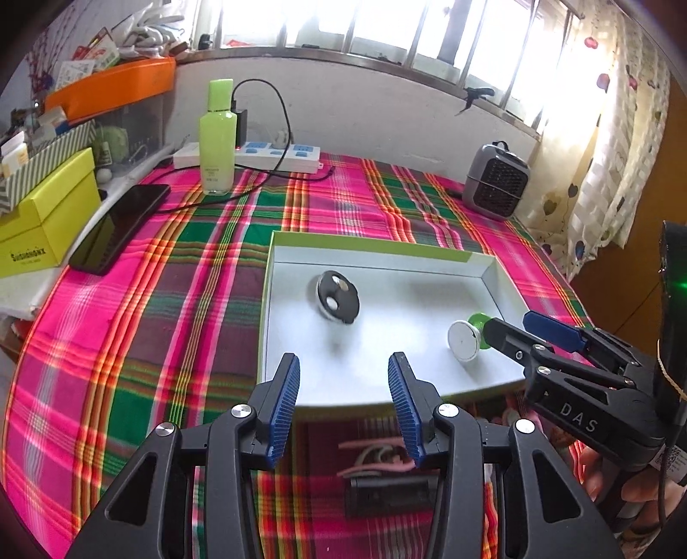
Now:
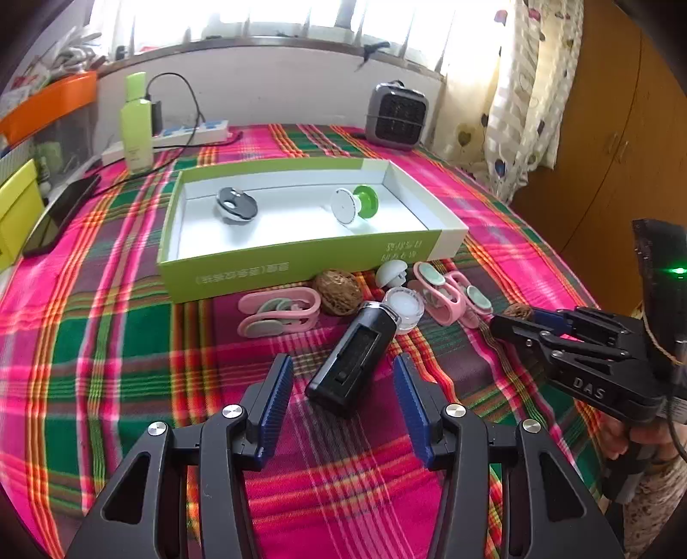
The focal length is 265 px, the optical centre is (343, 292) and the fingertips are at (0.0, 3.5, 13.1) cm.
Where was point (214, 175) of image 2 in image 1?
[311, 244]
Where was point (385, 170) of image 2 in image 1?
[488, 266]
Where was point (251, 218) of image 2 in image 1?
[354, 320]
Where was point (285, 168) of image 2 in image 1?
[390, 251]
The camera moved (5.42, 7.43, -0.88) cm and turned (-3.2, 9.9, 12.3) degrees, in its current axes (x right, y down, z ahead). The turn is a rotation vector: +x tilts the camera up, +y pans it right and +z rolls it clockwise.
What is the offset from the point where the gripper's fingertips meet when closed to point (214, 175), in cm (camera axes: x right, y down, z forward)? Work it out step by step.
Match in image 1: (311, 244)
Lens distortion: too large to triangulate
Depth ≈ 22.4 cm
Right of the camera ≈ -12.9 cm
Down from the camera ≈ -11.7 cm
Offset = (right, down, depth) - fingertips = (-12.9, -11.7, 22.4) - (0.0, 3.5, 13.1) = (-12.9, -15.2, 9.3) cm
Between the fingers? no
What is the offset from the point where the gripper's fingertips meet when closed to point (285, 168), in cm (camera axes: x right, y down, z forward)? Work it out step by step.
Match in image 1: (390, 251)
Lens distortion: too large to triangulate
Depth ≈ 25.3 cm
Right of the camera ≈ -6.1 cm
Down from the camera ≈ -13.0 cm
Offset = (right, down, depth) - fingertips = (-6.1, -13.0, 25.3) - (0.0, 3.5, 13.1) = (-6.1, -16.5, 12.2) cm
Between the fingers? no
